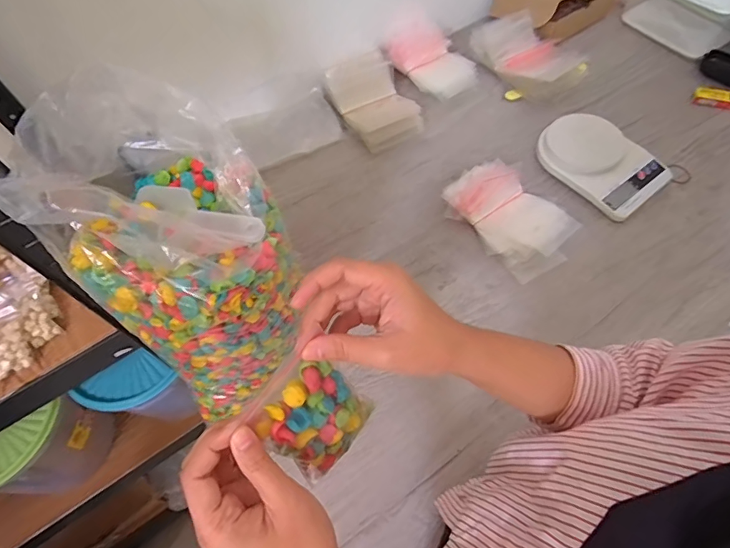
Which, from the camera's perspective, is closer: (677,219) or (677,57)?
(677,219)

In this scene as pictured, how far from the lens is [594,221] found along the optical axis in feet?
2.105

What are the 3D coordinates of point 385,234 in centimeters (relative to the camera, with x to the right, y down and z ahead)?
(3.0, -5.8, 66.0)

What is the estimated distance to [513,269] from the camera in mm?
617

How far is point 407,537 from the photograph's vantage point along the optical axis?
1.544ft

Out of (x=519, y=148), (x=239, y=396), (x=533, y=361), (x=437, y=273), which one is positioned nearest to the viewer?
(x=533, y=361)

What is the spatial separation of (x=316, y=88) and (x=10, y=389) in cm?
62.3

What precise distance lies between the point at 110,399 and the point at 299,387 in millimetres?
526

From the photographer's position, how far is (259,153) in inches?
30.53

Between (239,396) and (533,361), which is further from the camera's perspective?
(239,396)

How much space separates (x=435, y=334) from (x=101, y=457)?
2.629ft

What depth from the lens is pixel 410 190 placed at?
2.282ft

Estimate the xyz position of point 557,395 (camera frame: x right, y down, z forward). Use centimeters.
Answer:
(13.9, 8.8, 32.4)

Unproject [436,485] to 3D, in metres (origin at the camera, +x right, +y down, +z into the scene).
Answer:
(0.079, 0.234, 0.498)

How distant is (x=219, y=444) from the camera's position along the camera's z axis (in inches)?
9.89

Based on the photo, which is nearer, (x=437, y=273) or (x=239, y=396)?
(x=239, y=396)

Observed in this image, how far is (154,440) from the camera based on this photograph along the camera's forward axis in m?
0.868

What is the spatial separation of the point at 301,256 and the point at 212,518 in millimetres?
450

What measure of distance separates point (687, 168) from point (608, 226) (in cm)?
18.7

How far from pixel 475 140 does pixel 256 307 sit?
0.512 m

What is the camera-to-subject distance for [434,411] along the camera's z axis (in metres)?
0.528

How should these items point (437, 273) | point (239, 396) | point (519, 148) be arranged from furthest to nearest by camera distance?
point (519, 148)
point (437, 273)
point (239, 396)

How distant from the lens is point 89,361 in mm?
523
